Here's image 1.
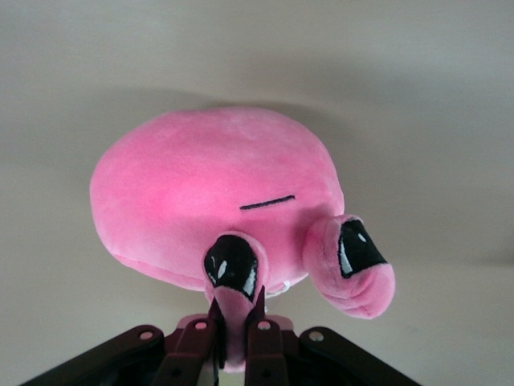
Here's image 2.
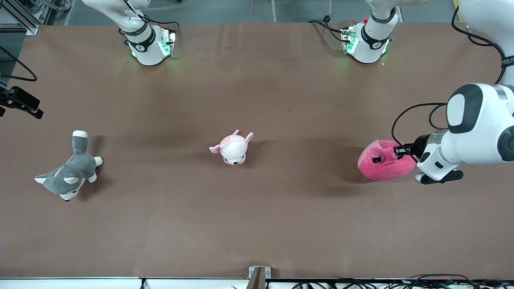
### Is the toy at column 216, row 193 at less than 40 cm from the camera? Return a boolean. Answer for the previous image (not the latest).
true

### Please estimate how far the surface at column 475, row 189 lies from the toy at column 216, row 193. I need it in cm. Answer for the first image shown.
38 cm

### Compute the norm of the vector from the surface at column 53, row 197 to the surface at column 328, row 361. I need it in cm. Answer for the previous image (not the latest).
39 cm

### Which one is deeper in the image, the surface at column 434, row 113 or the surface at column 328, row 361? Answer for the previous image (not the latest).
the surface at column 434, row 113

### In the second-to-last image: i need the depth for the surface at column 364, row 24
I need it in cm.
31 cm

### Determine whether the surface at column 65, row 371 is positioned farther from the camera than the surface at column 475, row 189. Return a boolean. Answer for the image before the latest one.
false

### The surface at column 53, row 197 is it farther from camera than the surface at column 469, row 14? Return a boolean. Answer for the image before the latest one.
true

